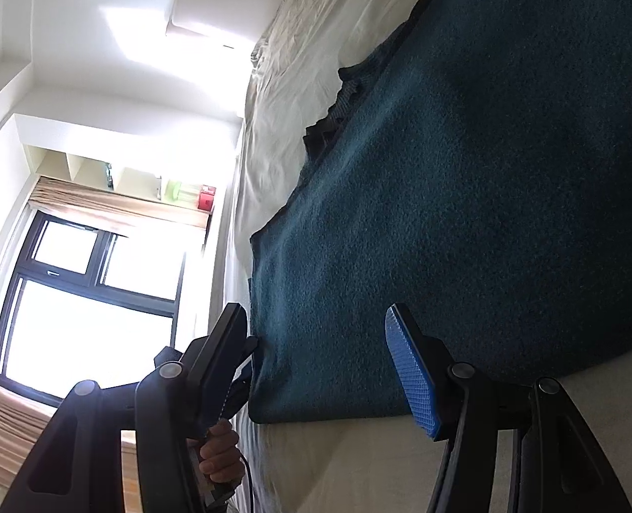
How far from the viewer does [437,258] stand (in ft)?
0.448

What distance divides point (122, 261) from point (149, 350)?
78.6cm

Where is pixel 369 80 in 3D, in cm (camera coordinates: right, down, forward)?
(4.5, -14.5, 22.4)

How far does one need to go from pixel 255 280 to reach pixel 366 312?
26.6 cm

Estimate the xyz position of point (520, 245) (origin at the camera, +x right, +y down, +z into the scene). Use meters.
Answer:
(0.076, -0.003, 0.098)

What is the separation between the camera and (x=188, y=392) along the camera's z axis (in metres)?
0.071

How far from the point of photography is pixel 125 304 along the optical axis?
84.75 inches

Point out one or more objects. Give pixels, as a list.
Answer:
- window [87,304]
- garment [499,168]

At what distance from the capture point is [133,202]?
7.339 ft

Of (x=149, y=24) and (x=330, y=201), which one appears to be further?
(x=149, y=24)

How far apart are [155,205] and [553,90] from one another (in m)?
2.677

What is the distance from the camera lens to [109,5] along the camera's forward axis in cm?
110.9

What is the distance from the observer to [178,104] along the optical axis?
190.7 centimetres

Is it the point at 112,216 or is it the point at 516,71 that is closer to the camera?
the point at 516,71

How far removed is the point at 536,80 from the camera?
0.087 m

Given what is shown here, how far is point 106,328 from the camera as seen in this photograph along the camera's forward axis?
1991 millimetres

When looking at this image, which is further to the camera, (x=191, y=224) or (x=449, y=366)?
(x=191, y=224)

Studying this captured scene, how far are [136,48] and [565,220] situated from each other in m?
2.294
